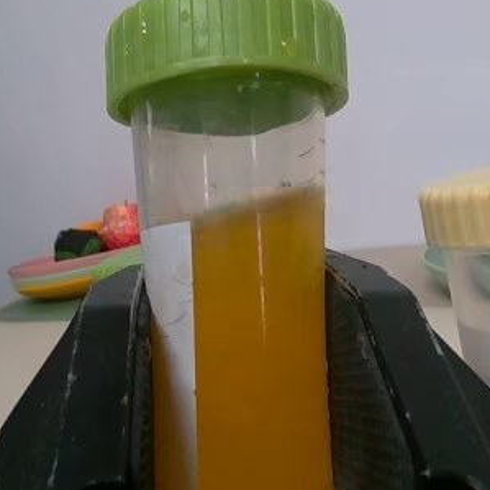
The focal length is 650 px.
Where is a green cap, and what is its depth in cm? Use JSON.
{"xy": [240, 25], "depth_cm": 7.2}
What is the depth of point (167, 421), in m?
0.08
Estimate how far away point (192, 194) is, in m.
0.08
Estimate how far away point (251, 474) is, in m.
0.08
